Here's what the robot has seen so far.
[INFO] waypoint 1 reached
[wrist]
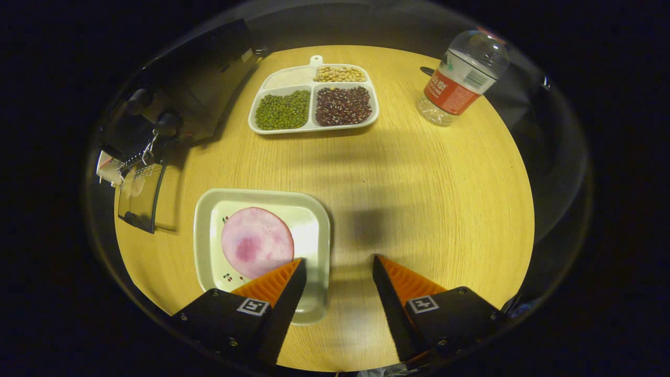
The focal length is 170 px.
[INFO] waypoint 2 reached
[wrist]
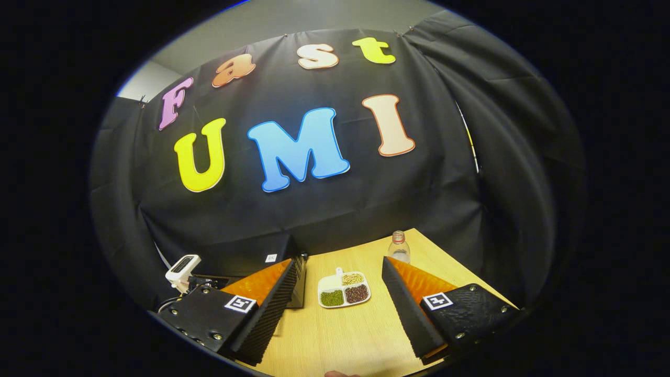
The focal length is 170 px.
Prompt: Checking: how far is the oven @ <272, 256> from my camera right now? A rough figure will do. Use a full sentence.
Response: The distance from the camera to the oven @ <272, 256> is 44cm.

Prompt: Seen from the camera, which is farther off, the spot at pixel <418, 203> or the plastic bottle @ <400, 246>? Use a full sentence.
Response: Of the spot at pixel <418, 203> and the plastic bottle @ <400, 246>, the one with the larger depth is the spot at pixel <418, 203>.

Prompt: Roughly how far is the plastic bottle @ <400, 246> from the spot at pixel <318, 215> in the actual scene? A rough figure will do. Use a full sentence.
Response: The 3D distance between the plastic bottle @ <400, 246> and the spot at pixel <318, 215> comes to 39cm.

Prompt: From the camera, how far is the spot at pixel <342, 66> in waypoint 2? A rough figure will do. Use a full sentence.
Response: The estimated depth of the spot at pixel <342, 66> in waypoint 2 from the camera is 63cm.

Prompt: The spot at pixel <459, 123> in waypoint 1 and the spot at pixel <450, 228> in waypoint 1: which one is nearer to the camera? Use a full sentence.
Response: Comparing the spot at pixel <459, 123> in waypoint 1 with the spot at pixel <450, 228> in waypoint 1, the nearer to the camera is the spot at pixel <450, 228> in waypoint 1.

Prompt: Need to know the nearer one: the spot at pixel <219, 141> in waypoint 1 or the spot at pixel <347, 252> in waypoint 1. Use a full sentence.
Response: Of the spot at pixel <219, 141> in waypoint 1 and the spot at pixel <347, 252> in waypoint 1, the shallower in depth is the spot at pixel <347, 252> in waypoint 1.

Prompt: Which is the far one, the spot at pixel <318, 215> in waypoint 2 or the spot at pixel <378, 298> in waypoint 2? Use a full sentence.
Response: Measured from the camera, the farther of the spot at pixel <318, 215> in waypoint 2 and the spot at pixel <378, 298> in waypoint 2 is the spot at pixel <318, 215> in waypoint 2.

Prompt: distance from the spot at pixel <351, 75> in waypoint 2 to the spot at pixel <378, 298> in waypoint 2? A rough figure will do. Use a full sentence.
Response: The Euclidean distance from the spot at pixel <351, 75> in waypoint 2 to the spot at pixel <378, 298> in waypoint 2 measures 104cm.

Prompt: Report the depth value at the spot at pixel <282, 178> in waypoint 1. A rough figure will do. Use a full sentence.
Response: The estimated depth of the spot at pixel <282, 178> in waypoint 1 from the camera is 17cm.

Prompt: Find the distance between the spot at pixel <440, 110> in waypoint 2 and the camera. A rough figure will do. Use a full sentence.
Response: The depth of the spot at pixel <440, 110> in waypoint 2 is 69cm.

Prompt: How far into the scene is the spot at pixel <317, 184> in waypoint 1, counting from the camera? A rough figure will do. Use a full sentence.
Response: The spot at pixel <317, 184> in waypoint 1 sits 17cm from the camera.

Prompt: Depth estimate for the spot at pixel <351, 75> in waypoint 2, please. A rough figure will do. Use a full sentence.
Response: The spot at pixel <351, 75> in waypoint 2 appears at a camera distance of 64cm.

